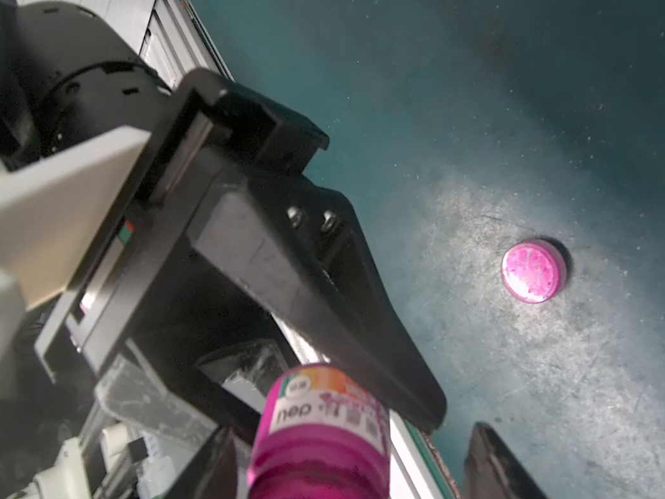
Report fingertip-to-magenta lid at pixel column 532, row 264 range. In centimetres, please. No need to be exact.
19 cm

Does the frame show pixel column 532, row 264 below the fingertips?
no

